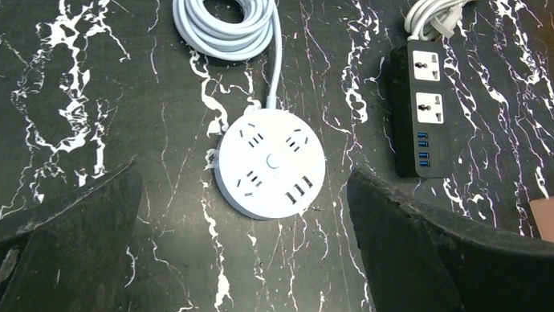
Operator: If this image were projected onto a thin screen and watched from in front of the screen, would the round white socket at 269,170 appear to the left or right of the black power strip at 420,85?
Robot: left
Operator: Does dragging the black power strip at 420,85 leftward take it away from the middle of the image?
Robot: no
